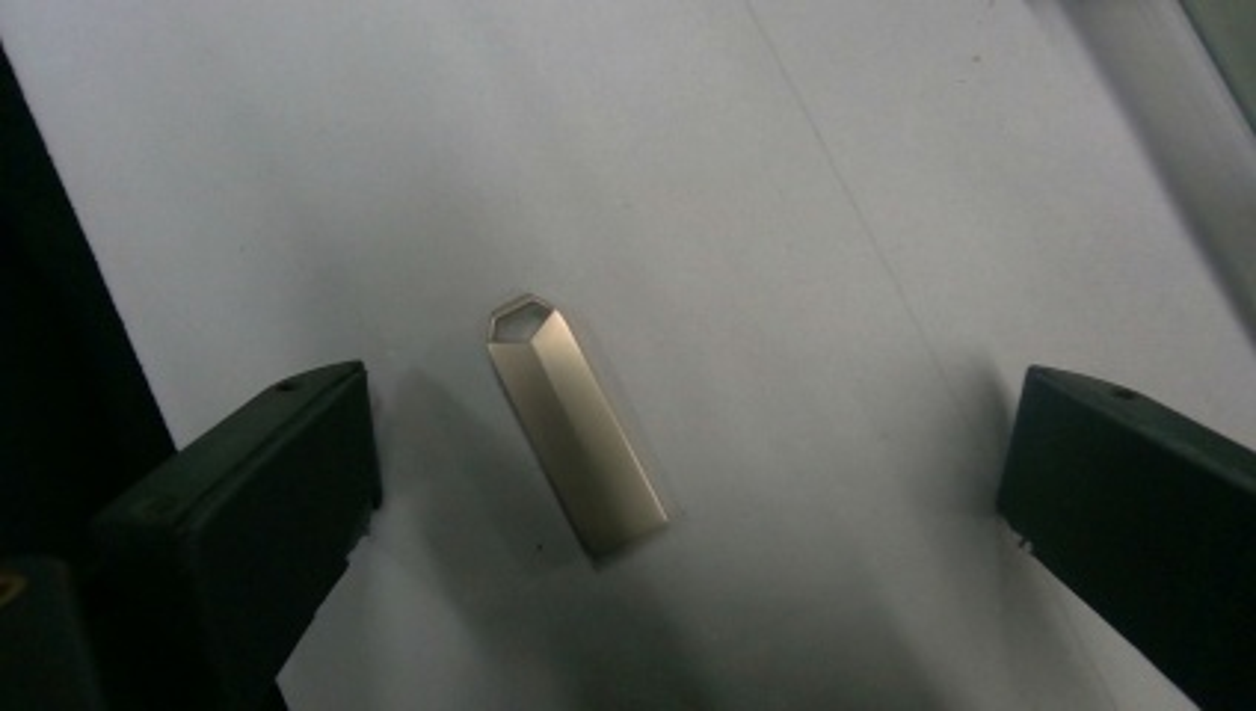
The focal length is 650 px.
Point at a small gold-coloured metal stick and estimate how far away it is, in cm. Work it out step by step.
Pixel: (576, 445)
Endpoints: (507, 303), (631, 543)
Span in pixels = sqrt((631 - 507)**2 + (543 - 303)**2) = 270 px
Actual span ~ 4.0 cm
Depth = focal length * actual span / span in pixels = 650 * 4.0 / 270 = 9.6 cm
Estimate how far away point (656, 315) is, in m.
0.10
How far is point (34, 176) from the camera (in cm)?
16.3
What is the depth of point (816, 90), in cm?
10.0
